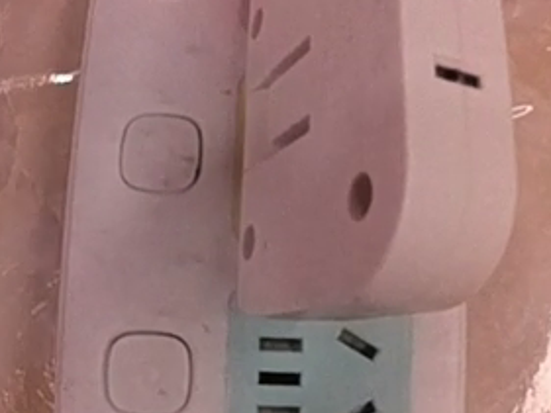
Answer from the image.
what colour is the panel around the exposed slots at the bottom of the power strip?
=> It's a pale blue-green.
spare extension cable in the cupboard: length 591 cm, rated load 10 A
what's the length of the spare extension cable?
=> The spare extension cable is 591 cm long.
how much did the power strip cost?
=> Can't tell from a photo.
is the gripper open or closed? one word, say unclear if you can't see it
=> Unclear
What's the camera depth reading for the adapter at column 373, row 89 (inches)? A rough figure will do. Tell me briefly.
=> About 3 in from the camera.
